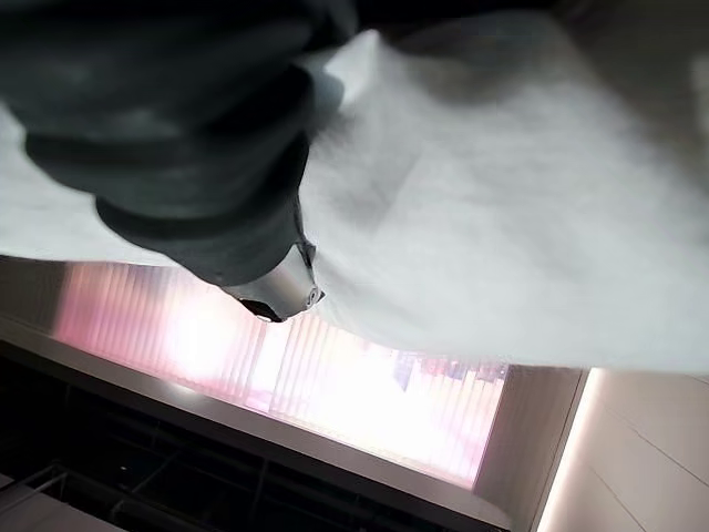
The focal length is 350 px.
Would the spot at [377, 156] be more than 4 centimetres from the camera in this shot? yes
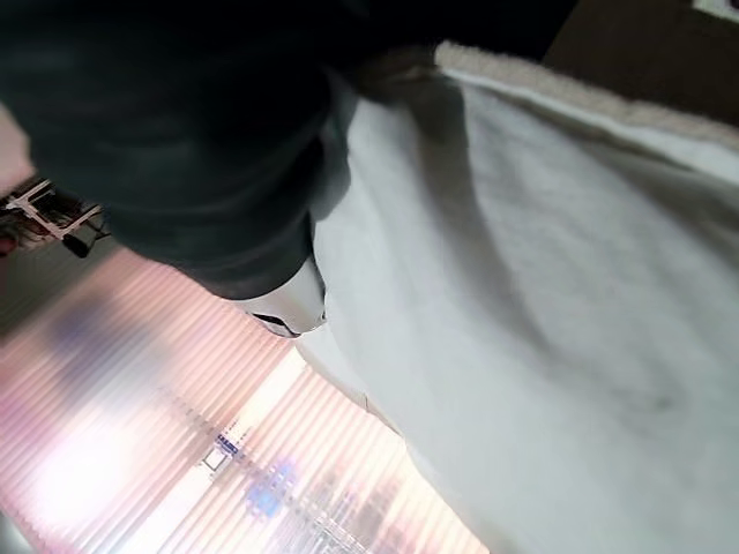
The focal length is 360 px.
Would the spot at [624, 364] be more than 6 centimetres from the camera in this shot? yes
